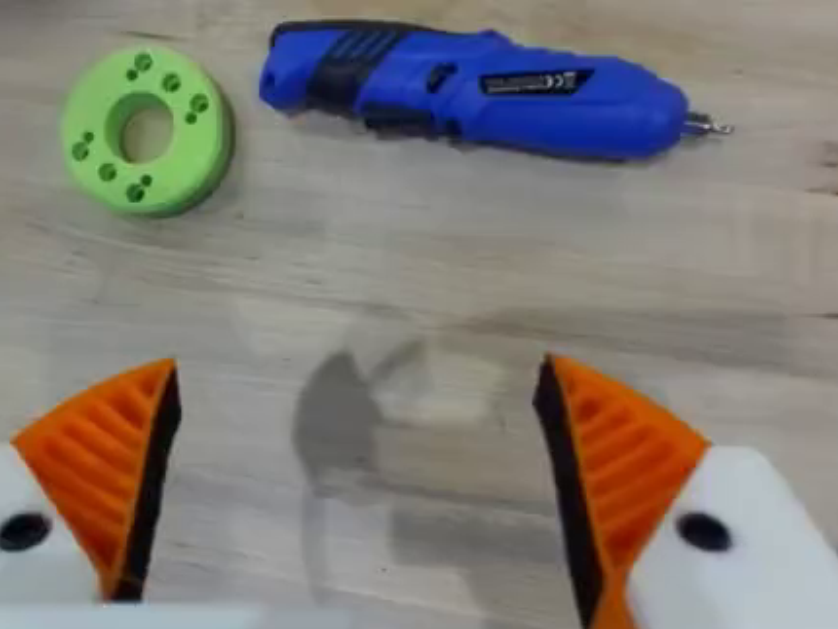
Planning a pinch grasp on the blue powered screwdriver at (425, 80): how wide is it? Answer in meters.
To grasp the blue powered screwdriver at (425, 80), the gripper must open about 0.049 m.
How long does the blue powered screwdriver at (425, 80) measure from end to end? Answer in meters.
Along its longest axis, the blue powered screwdriver at (425, 80) measures 0.222 m.
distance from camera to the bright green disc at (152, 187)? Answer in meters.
From the lens, the bright green disc at (152, 187) is about 0.371 m away.
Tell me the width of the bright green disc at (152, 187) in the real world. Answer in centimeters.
The span of the bright green disc at (152, 187) from edge to edge is 9.1 cm.
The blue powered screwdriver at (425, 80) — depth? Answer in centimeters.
The camera sees the blue powered screwdriver at (425, 80) at a depth of 33.5 cm.
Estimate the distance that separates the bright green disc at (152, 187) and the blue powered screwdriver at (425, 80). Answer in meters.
The direct distance between the bright green disc at (152, 187) and the blue powered screwdriver at (425, 80) works out to 0.149 m.
